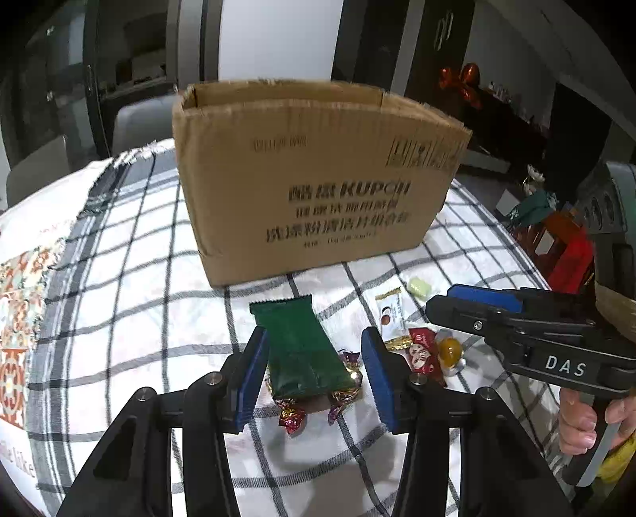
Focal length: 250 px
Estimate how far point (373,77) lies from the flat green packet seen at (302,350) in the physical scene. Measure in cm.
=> 319.7
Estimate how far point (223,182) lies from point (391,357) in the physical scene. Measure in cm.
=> 12.6
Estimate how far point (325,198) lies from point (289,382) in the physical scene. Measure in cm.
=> 12.4
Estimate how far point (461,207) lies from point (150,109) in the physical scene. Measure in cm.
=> 73.0
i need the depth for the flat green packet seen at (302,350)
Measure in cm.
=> 15.5
